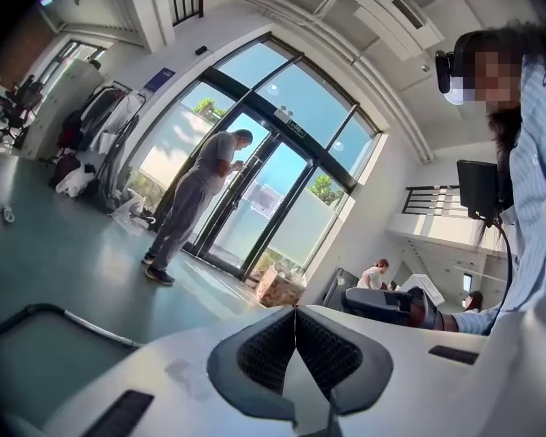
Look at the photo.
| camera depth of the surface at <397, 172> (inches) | 106 |
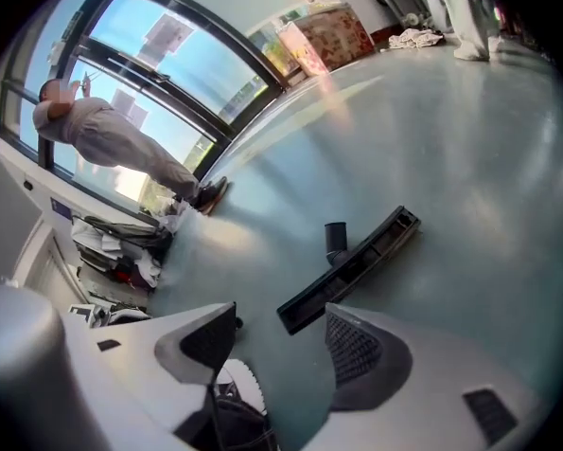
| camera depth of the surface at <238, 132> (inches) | 55 |
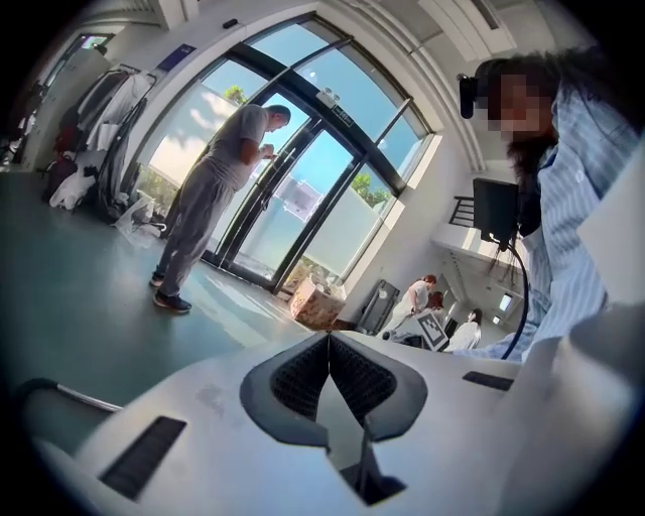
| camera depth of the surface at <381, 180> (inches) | 88 |
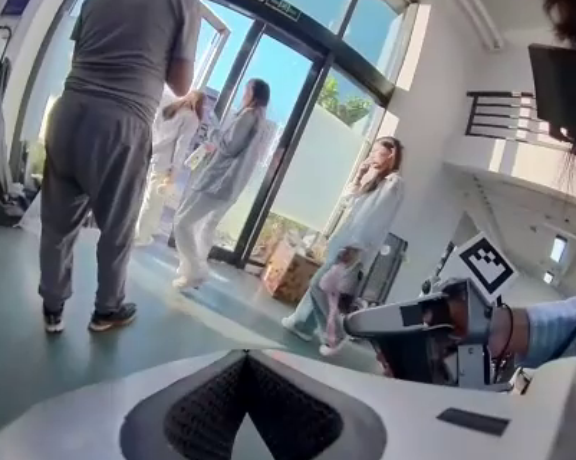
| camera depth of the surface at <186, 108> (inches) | 61 |
